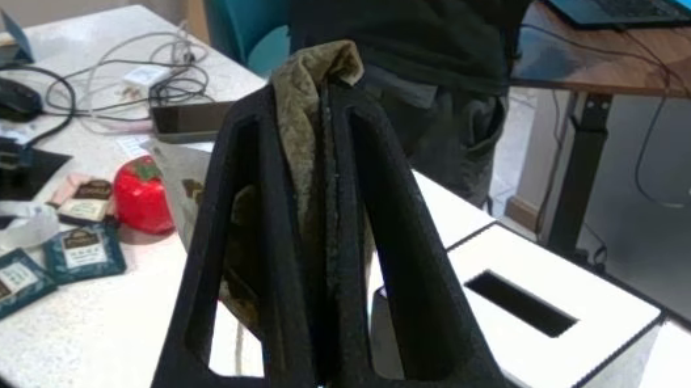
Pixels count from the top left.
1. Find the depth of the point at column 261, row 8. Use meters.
2.081 meters
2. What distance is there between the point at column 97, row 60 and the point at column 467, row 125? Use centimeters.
56.2 centimeters
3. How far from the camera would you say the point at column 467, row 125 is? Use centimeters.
123.6 centimeters
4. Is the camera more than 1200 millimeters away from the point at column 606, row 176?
yes
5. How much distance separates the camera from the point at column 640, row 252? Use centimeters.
214.9 centimeters
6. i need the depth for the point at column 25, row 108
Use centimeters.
107.3 centimeters
